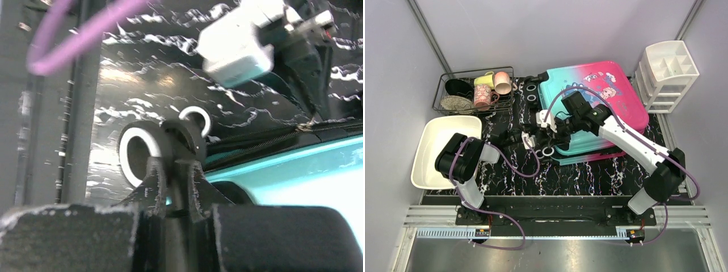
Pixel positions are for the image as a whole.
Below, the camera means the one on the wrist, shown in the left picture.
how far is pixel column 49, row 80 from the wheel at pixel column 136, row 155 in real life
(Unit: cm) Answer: Best guess: 27.6 centimetres.
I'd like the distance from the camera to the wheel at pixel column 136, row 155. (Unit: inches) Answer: It's roughly 6.3 inches from the lens.
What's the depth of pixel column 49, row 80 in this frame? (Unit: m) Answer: The depth is 0.344 metres.
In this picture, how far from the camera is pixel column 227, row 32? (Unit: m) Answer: Around 0.145 metres.
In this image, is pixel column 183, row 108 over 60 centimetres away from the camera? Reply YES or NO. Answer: NO
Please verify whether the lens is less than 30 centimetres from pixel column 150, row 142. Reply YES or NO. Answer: YES
